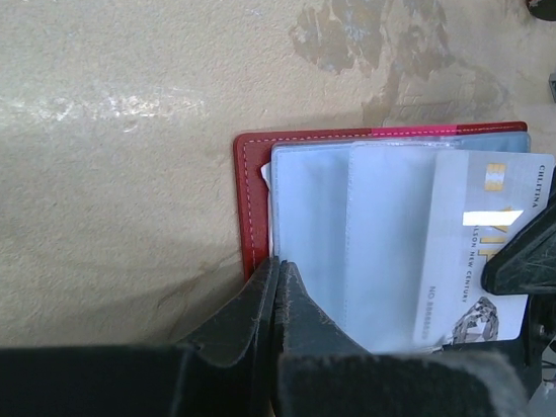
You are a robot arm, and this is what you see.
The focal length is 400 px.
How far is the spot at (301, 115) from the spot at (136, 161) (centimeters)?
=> About 6.9 centimeters.
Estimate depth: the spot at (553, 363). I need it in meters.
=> Roughly 0.386 meters.
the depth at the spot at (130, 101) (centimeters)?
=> About 11.7 centimeters.
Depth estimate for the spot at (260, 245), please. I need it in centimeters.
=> Estimated at 14.8 centimeters.
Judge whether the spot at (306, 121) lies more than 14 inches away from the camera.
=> no
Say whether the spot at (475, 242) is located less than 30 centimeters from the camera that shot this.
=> yes
